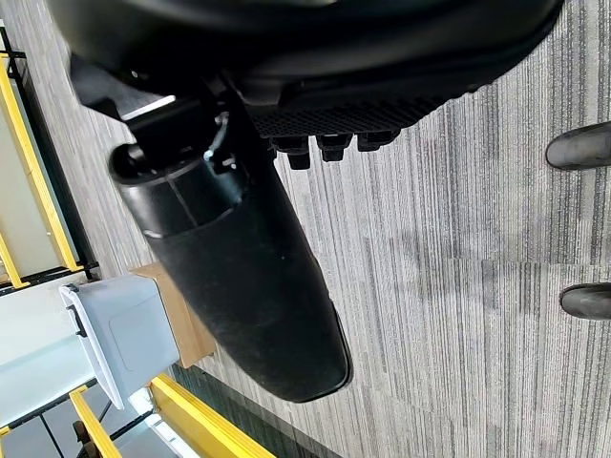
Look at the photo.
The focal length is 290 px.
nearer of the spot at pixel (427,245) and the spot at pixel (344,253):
The spot at pixel (427,245).
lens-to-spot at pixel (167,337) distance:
137.9 centimetres.
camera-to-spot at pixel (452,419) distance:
74.2 centimetres.
